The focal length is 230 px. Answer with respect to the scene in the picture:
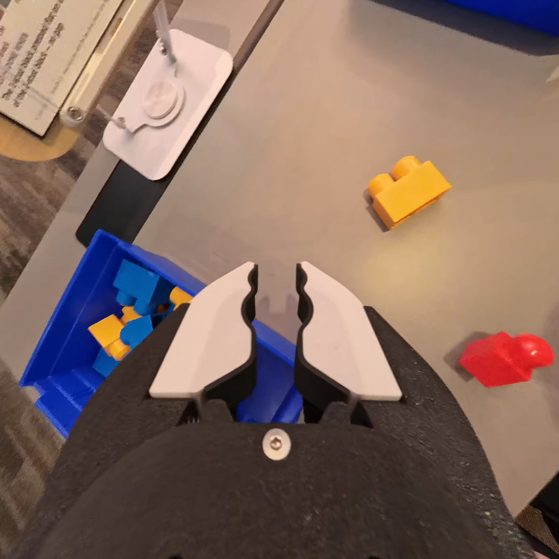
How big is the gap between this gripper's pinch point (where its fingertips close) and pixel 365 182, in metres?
0.217

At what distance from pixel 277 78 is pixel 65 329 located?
44.1 centimetres

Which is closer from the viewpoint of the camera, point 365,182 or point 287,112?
point 365,182

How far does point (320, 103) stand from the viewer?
0.318 metres

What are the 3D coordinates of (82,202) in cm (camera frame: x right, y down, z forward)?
(-35.3, -13.8, 42.0)

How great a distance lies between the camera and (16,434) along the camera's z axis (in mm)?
1433

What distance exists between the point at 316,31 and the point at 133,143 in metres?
0.325

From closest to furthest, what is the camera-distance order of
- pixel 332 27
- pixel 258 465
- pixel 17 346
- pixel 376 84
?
pixel 258 465 < pixel 376 84 < pixel 332 27 < pixel 17 346

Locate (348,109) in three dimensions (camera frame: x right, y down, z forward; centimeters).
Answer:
(9.0, -22.3, 30.7)

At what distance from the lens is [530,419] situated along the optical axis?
0.767 feet

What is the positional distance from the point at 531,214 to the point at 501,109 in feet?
0.403

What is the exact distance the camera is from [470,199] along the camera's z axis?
26.3cm

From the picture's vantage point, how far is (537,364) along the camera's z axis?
7.62 inches

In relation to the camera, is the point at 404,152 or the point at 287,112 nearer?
the point at 404,152

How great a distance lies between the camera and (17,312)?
1.443ft

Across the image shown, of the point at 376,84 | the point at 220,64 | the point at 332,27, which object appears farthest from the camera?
the point at 220,64

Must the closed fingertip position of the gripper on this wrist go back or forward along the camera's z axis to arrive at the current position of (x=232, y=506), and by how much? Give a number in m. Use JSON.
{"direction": "back", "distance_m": 0.103}

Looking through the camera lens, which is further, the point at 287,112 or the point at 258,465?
the point at 287,112

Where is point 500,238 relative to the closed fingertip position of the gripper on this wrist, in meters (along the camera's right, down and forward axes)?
(0.238, -0.036, 0.108)

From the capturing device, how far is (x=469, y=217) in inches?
10.30

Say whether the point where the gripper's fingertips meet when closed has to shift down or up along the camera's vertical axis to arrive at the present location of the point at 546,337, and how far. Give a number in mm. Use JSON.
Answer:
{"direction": "down", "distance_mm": 66}

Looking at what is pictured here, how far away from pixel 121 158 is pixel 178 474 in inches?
19.54

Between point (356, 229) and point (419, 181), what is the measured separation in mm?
80

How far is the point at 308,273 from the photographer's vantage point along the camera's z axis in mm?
115

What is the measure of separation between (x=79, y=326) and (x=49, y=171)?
1.918m

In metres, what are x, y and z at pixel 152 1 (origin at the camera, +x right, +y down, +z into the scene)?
(-0.125, -0.273, 0.230)

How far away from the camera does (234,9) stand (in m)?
0.367
